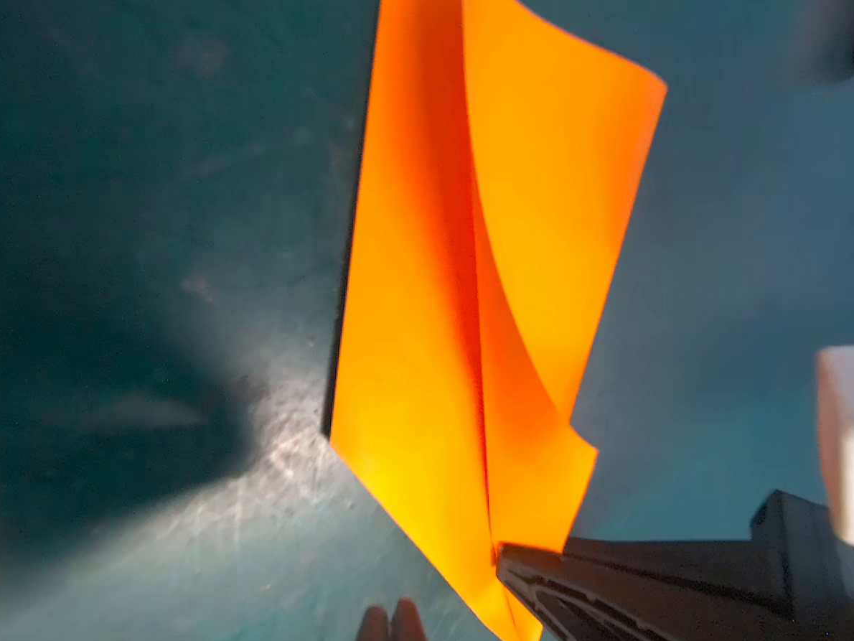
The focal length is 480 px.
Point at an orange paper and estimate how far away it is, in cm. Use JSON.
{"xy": [509, 126], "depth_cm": 12.4}
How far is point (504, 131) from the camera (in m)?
0.124
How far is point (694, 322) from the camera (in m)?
0.207
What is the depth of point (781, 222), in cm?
22.3
